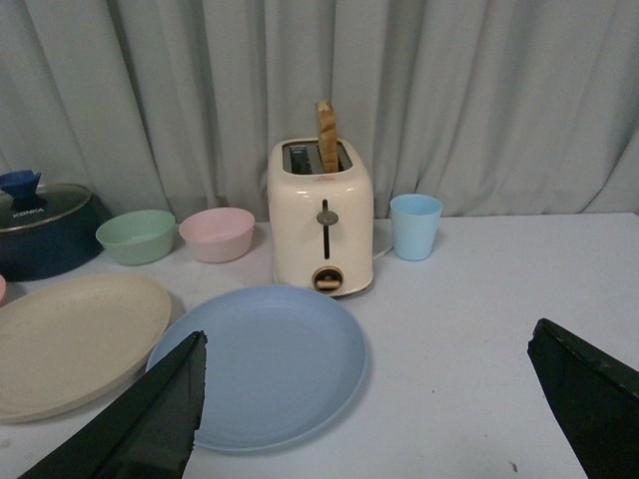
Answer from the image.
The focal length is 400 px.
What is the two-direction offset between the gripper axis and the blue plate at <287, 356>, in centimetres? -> left: 4.6, down: 26.3
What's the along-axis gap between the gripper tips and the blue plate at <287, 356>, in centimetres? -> 24.7
